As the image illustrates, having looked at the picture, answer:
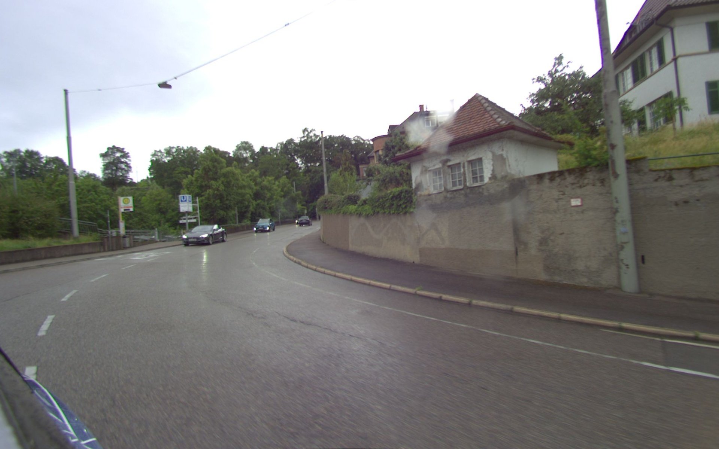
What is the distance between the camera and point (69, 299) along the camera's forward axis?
814 cm

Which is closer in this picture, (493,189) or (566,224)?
(566,224)

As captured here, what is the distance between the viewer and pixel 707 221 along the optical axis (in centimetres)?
808

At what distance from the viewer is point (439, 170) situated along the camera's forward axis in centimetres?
1261

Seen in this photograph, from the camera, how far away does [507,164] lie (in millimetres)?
10648

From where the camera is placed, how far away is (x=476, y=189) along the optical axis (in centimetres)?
1131

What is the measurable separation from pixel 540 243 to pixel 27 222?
23343 mm

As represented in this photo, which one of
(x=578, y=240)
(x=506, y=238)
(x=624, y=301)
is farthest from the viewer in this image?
(x=506, y=238)

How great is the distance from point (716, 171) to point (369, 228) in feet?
35.1

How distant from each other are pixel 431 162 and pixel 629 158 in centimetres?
542

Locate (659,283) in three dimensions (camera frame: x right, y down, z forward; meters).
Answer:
(6.92, 1.32, 8.46)

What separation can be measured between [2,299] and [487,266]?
12.0 metres

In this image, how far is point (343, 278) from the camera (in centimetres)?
1167

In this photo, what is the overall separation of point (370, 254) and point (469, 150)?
6.15 m

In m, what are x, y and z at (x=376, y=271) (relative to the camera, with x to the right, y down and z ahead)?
(0.73, 1.54, 12.17)

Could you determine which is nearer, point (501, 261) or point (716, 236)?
point (716, 236)

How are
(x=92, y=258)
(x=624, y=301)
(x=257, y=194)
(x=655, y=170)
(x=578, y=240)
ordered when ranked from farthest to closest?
1. (x=257, y=194)
2. (x=92, y=258)
3. (x=578, y=240)
4. (x=655, y=170)
5. (x=624, y=301)

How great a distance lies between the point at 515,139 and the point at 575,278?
415cm

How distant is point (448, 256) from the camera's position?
12.2 m

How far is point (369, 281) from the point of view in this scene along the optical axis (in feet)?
34.7

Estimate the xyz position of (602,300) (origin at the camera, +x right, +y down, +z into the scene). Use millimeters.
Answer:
(5235, 1580, 7862)

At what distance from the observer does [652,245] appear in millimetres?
8620

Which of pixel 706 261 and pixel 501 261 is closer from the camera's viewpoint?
pixel 706 261
